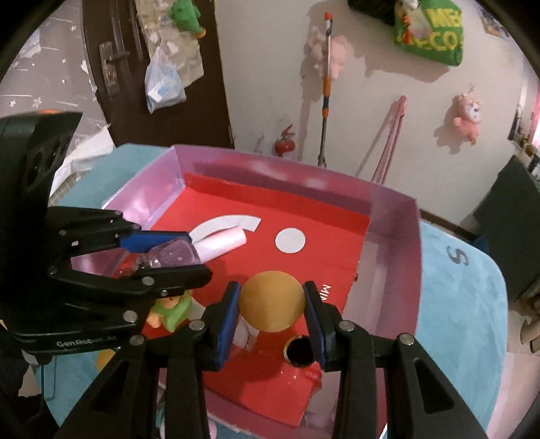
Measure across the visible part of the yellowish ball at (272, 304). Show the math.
Physical size ≈ 3.5 cm
Endpoints: (272, 270), (272, 332)
Size in the image = 332 − 270 = 62 px
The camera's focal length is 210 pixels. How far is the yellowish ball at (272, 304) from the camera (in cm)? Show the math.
Depth = focal length × physical size / size in the image = 210 × 3.5 / 62 = 11.9 cm
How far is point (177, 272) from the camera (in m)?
0.119
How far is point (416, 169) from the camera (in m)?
0.936
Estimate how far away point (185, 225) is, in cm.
24.8
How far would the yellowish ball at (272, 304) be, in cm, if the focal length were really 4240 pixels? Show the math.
Depth = focal length × physical size / size in the image = 4240 × 3.5 / 62 = 239.4 cm
